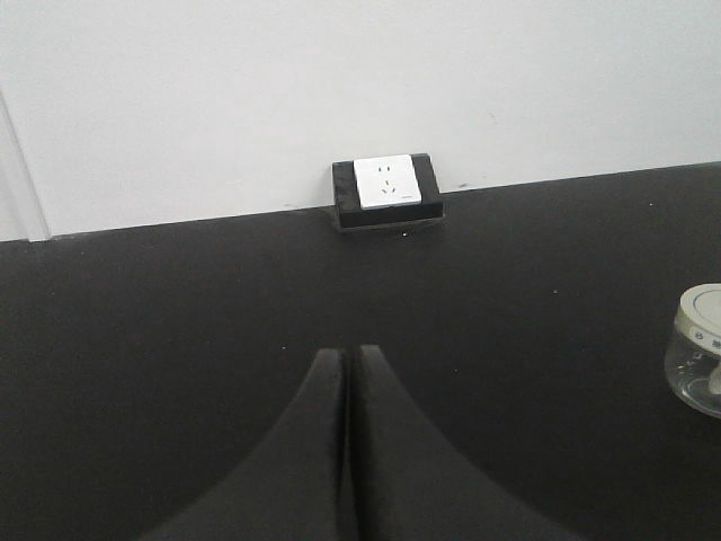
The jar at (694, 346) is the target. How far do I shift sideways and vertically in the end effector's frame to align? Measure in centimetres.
right: 25.7 cm / down: 14.6 cm
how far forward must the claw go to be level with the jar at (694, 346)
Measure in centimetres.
24.3 cm
